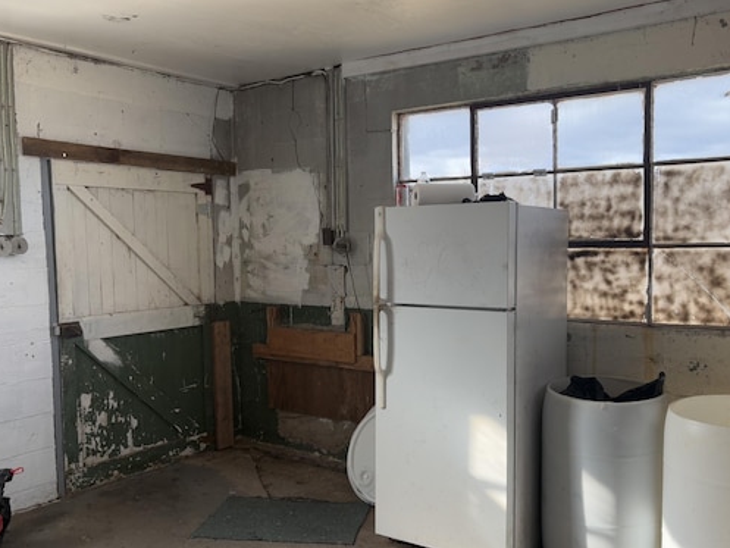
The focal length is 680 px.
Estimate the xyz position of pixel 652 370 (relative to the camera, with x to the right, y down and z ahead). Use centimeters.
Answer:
(134, 45, 308)

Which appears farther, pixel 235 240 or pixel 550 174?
pixel 235 240

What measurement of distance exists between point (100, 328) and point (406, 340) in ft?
6.53

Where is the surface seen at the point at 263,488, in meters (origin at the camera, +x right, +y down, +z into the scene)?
(-0.59, 1.26, 3.98)

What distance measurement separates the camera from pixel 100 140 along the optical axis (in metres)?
4.04

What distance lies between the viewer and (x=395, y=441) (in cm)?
310

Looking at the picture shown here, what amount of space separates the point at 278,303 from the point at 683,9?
2902 millimetres

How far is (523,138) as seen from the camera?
11.5ft

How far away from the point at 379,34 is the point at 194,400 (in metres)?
2.64

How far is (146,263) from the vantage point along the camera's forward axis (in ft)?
14.0

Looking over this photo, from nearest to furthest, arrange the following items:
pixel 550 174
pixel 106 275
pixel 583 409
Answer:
pixel 583 409 < pixel 550 174 < pixel 106 275

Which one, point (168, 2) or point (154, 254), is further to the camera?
point (154, 254)

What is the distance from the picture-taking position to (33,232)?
3730mm

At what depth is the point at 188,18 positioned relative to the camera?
10.8 ft

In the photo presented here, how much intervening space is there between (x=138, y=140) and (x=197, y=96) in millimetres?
551

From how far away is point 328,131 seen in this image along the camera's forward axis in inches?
167

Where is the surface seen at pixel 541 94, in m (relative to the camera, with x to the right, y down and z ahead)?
(0.89, -0.90, 3.40)

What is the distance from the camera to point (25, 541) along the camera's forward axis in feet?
11.0

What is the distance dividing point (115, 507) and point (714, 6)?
3.85 metres

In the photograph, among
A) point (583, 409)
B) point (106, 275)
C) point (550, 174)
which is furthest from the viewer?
point (106, 275)

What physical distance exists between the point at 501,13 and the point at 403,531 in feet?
8.06

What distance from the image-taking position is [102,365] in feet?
13.3

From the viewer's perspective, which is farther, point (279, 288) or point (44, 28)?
point (279, 288)
